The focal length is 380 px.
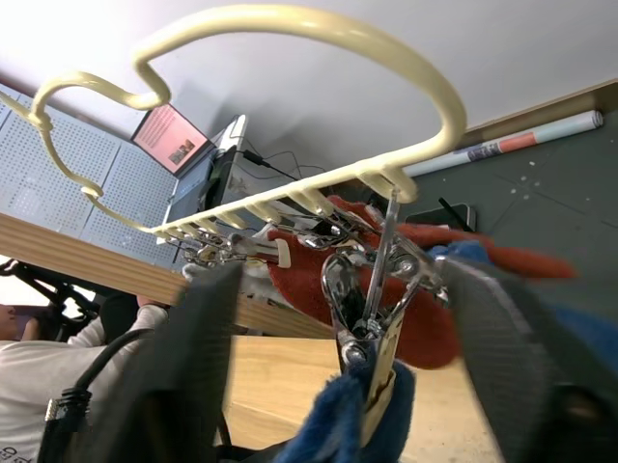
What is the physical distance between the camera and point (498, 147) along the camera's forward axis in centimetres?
121.4

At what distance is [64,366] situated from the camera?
0.86m

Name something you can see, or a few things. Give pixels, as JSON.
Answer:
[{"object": "clip", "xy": [373, 318]}]

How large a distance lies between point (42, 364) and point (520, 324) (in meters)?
1.05

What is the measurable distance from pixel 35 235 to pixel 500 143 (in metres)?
1.25

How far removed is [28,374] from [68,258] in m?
0.46

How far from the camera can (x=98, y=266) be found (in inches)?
23.37

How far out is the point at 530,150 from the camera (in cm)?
114.9

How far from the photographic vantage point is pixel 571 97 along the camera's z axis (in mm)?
1073

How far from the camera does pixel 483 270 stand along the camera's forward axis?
0.09m

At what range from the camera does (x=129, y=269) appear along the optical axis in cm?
61.8

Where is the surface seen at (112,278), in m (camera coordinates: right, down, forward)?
(-0.316, 0.079, 0.605)

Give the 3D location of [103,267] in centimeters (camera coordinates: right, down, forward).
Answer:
(-32.6, 6.1, 59.7)

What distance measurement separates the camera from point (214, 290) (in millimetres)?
85
